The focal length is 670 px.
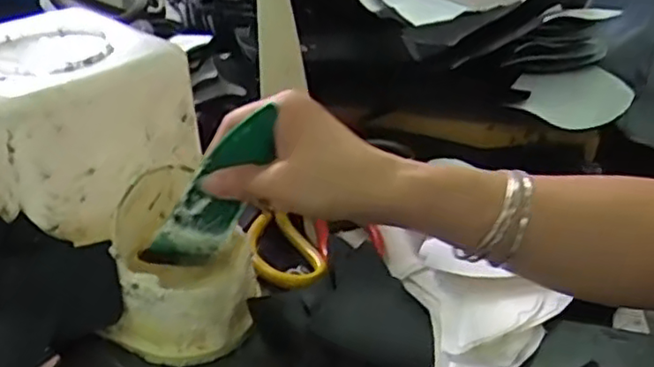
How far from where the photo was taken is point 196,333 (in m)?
0.426

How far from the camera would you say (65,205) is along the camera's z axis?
43.1 cm

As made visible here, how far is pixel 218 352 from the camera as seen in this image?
43.2cm

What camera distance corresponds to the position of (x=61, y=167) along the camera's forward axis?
1.383 ft

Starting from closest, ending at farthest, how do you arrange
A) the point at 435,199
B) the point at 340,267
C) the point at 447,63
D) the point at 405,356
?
the point at 435,199, the point at 405,356, the point at 340,267, the point at 447,63

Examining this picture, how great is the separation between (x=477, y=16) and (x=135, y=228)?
418mm

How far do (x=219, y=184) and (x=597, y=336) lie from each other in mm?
287

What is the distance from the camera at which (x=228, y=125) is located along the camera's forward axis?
1.341 feet

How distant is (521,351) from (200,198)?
232mm

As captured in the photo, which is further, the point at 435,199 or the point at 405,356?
the point at 405,356

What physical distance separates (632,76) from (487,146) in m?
0.354

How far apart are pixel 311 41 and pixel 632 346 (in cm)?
37.3

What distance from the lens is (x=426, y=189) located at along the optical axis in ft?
1.226

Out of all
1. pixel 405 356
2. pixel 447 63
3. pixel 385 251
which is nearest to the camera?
pixel 405 356

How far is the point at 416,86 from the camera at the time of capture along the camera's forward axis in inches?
25.66

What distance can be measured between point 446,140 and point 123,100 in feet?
1.184

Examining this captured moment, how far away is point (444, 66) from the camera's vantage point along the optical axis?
64.3cm

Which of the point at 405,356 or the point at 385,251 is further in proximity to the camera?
the point at 385,251

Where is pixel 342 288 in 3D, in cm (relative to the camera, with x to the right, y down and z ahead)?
(1.1, 7.4, 46.5)

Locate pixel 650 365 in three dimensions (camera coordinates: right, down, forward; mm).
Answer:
(220, 124, 454)

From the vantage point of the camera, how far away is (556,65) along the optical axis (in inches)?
26.65

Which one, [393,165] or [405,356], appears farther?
[405,356]

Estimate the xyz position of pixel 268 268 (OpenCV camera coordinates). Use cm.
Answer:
(-4.4, 6.4, 49.8)
